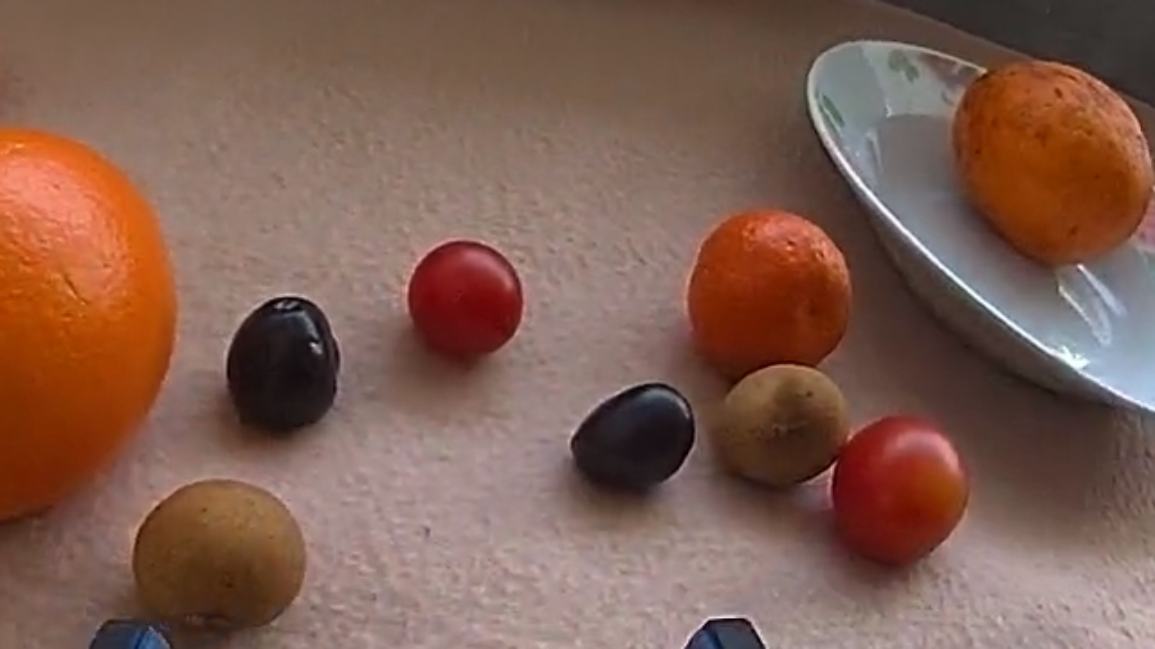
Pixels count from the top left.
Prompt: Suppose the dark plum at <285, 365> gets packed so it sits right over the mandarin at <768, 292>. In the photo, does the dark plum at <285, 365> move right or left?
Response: right

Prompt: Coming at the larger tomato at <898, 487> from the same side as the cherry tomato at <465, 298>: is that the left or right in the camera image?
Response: left

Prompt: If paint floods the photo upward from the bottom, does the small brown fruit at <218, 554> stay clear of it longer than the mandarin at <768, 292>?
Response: no

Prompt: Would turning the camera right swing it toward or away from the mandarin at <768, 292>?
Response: toward

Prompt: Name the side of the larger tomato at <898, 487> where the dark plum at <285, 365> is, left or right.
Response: left

